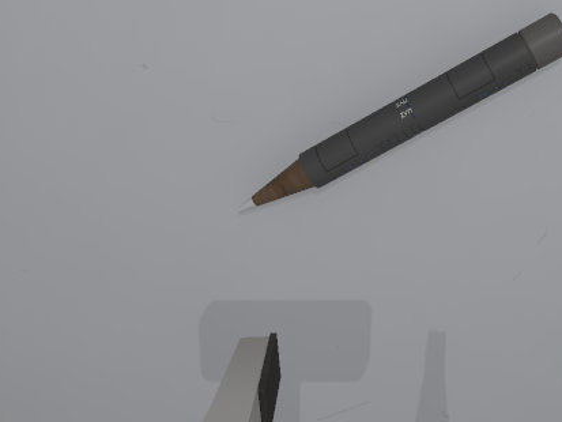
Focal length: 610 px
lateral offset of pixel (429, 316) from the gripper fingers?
17 mm right
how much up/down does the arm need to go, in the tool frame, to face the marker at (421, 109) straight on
11 mm up
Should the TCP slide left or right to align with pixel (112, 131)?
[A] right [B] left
B
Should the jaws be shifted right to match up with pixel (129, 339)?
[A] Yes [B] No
B
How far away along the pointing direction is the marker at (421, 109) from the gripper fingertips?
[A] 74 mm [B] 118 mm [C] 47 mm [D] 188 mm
B
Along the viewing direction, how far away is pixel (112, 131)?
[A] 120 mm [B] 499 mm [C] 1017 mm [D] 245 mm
D
